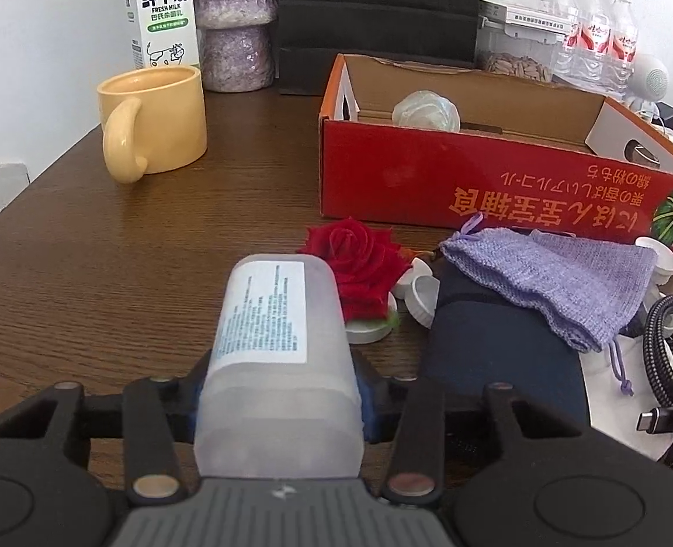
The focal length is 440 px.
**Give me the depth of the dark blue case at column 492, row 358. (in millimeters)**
153 mm

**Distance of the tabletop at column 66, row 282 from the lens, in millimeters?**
232 mm

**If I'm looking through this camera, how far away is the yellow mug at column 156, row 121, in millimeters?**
317 mm

